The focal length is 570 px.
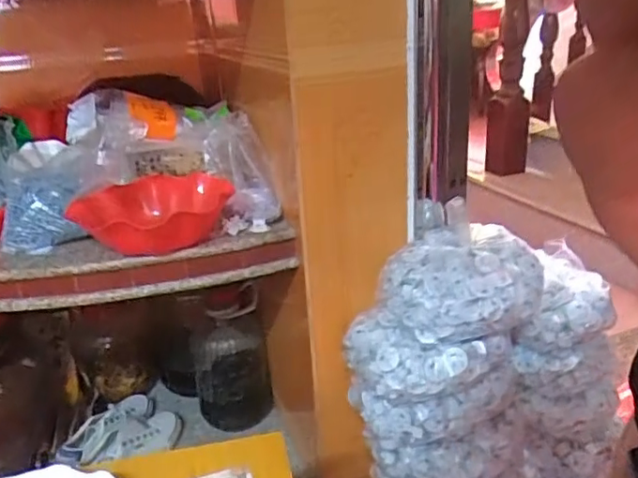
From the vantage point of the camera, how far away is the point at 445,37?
31.25 inches

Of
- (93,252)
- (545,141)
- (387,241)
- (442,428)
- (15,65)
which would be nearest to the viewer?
(442,428)

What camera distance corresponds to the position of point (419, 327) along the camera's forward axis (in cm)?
75.2

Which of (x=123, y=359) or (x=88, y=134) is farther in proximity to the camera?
(x=123, y=359)

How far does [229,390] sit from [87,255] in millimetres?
514

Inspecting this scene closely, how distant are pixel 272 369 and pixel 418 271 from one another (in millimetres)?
606

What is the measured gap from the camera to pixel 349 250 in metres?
1.043

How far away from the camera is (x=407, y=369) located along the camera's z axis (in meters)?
0.749

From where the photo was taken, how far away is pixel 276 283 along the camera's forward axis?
1126 millimetres

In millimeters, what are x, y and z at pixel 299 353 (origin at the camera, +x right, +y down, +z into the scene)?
(-43, 255, 1267)

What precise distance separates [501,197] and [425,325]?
1.482 meters

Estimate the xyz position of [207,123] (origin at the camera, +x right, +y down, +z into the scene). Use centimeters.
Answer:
(-18.5, -19.2, 94.6)

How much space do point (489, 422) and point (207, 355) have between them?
0.611m

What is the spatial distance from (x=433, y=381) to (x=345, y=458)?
359mm

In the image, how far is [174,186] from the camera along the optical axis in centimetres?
95.3

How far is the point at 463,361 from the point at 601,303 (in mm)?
247

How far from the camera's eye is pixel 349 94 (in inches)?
30.90

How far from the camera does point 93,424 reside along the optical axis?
119.7cm

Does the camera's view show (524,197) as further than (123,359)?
Yes

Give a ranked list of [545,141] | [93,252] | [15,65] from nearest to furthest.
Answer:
[93,252] < [15,65] < [545,141]

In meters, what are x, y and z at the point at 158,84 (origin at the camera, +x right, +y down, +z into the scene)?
(-0.308, -0.296, 1.092)

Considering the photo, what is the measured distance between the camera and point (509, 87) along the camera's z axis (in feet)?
6.981

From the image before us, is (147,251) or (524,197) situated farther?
(524,197)
